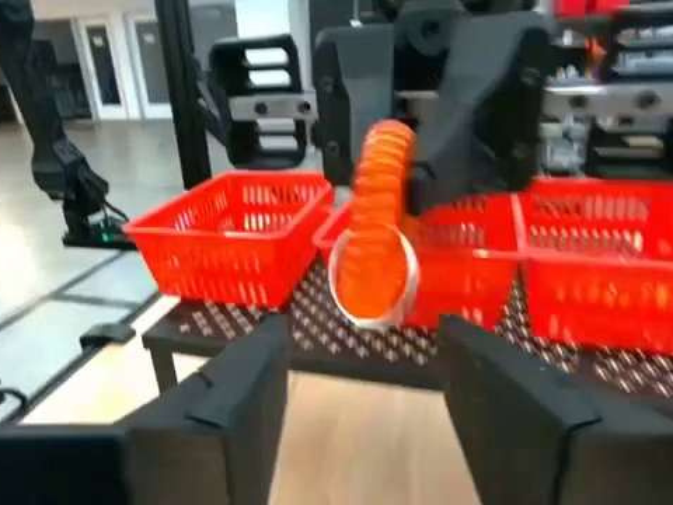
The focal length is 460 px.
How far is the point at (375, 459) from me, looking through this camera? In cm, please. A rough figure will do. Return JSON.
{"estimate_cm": 35}
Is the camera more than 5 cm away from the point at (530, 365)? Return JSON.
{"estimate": true}
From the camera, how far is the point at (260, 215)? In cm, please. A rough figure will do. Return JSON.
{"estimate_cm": 41}
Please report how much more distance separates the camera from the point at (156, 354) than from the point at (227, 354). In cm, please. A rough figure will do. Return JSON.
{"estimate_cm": 20}
